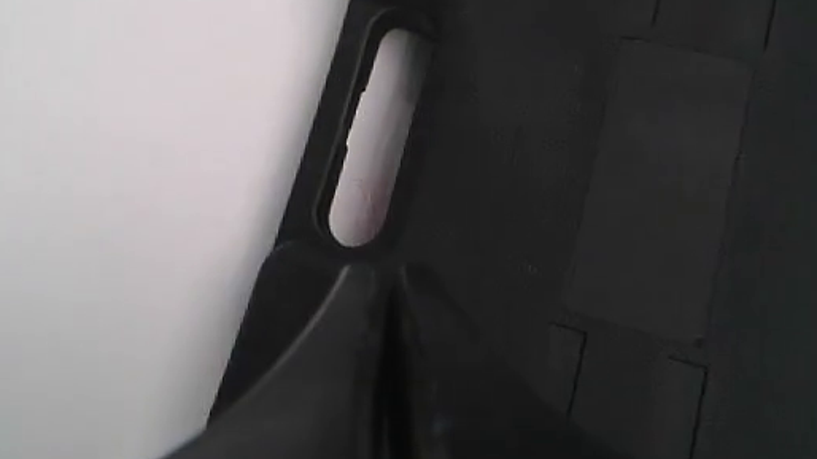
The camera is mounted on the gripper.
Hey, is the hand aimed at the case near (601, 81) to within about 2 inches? No.
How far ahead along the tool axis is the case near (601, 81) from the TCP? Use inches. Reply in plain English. Close to 6.4 inches.
